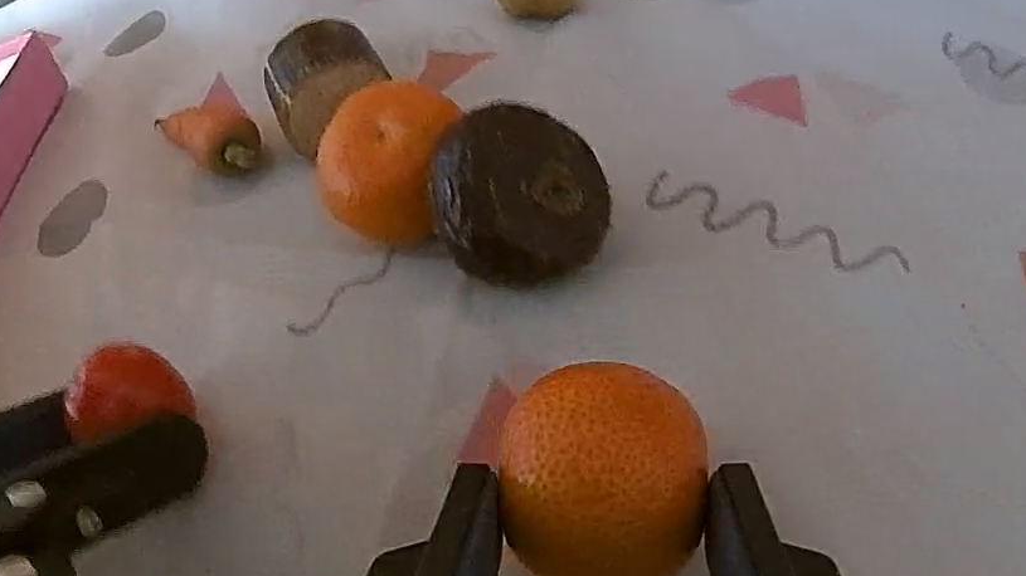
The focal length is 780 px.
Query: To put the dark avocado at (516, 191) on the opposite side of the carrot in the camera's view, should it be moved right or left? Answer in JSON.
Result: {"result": "left"}
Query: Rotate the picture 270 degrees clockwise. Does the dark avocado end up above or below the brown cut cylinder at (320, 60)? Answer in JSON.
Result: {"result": "above"}
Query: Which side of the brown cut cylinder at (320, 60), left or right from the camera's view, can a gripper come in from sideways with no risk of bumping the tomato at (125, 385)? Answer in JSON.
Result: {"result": "right"}
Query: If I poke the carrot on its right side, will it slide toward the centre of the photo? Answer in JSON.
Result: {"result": "no"}
